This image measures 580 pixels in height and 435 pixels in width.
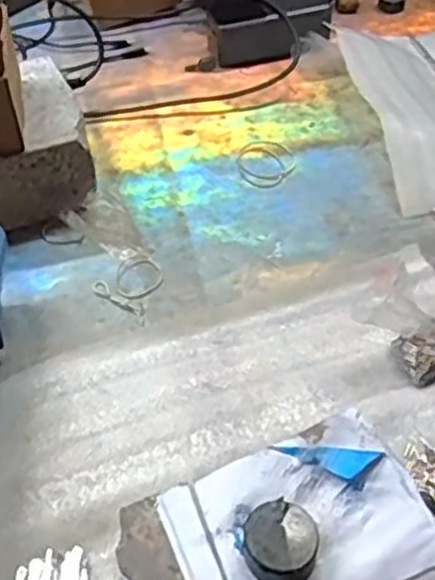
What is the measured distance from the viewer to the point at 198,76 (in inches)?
30.96

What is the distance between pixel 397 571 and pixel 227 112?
0.47 m

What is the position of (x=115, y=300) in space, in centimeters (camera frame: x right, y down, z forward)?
(-8.1, 0.8, 58.6)

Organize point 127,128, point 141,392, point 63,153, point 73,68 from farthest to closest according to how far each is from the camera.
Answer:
point 73,68, point 127,128, point 63,153, point 141,392

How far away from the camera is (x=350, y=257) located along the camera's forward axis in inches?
23.76

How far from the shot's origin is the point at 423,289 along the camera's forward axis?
564 mm

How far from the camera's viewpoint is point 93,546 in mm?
455

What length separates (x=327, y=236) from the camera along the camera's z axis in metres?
0.63

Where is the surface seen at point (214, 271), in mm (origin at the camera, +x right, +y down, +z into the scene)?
(-3, -15, 604)

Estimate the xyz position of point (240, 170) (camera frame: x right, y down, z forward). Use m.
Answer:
(0.021, -0.110, 0.682)

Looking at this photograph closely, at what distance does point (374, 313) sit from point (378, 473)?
0.12m

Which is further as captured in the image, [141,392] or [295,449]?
[141,392]

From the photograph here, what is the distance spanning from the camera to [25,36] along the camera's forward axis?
0.84m

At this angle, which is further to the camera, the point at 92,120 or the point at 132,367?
the point at 92,120

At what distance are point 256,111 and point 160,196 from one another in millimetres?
154

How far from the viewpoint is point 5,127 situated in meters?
0.57

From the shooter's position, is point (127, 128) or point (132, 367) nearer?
point (132, 367)

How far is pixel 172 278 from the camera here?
1.965 ft

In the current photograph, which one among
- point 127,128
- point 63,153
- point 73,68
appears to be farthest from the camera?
point 73,68

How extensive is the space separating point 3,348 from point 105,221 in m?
0.14

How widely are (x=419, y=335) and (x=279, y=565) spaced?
0.21 m

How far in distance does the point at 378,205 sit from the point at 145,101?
268mm

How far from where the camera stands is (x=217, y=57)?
2.561 ft
